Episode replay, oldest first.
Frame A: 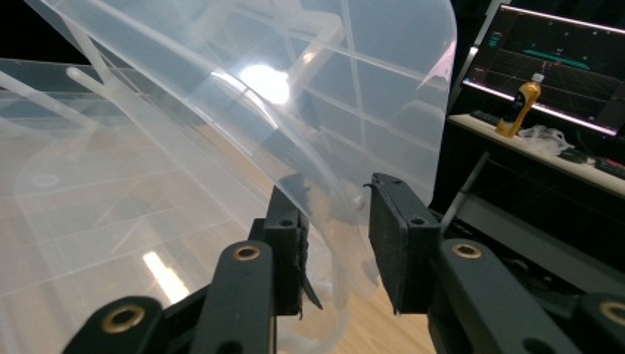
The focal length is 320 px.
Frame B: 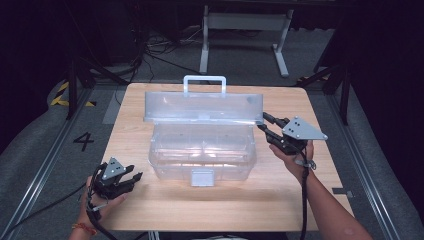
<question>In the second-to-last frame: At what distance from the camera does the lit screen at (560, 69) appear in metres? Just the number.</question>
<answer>1.25</answer>
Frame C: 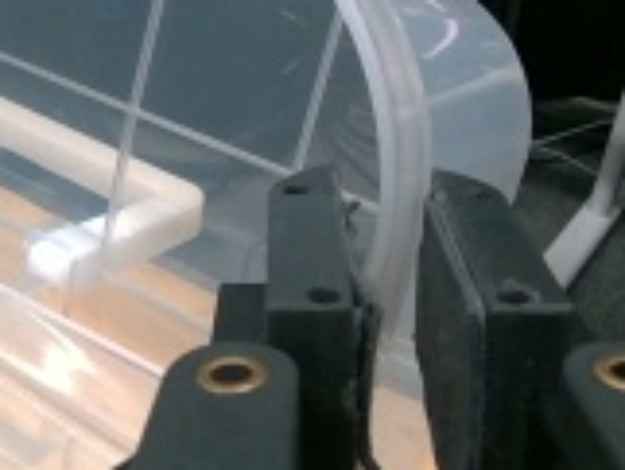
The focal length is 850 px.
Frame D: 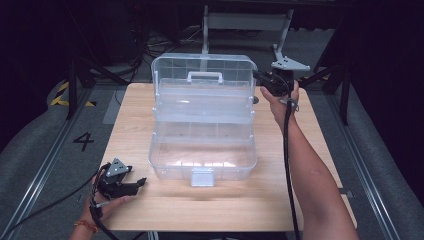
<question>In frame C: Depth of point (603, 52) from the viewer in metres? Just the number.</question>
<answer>1.86</answer>
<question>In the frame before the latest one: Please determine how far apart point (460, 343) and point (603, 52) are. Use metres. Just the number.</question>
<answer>1.93</answer>
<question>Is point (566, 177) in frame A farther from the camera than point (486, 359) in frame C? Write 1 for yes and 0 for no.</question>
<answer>1</answer>
